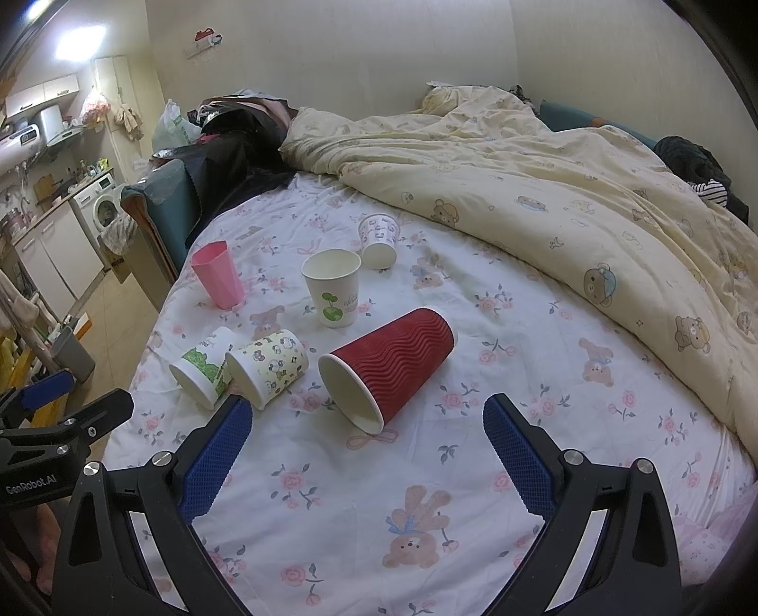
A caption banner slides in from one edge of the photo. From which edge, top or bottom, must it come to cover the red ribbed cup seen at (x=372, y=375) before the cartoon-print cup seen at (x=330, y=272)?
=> bottom
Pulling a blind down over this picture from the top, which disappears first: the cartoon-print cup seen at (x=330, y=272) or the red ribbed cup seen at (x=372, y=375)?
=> the cartoon-print cup
